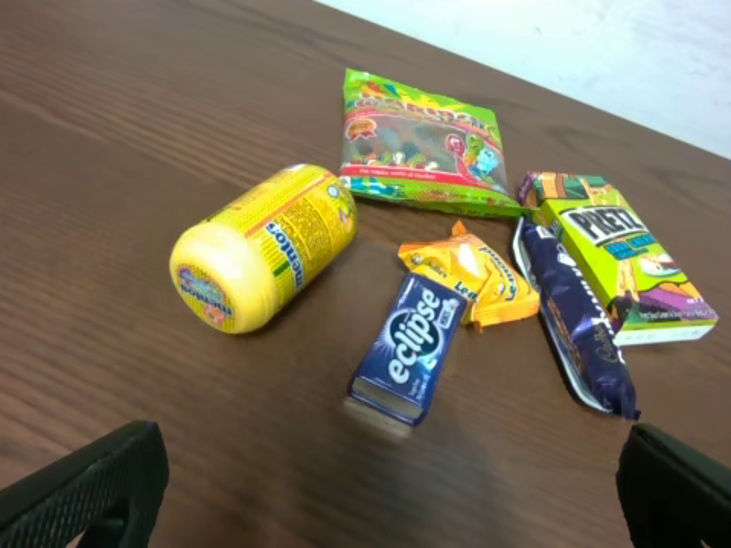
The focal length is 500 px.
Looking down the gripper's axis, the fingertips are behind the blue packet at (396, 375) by 12.0 cm.
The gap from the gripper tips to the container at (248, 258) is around 14.6 cm.
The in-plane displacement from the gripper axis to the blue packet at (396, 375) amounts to 0.4 cm right and 7.5 cm down.
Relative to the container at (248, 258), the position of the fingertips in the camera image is lower.
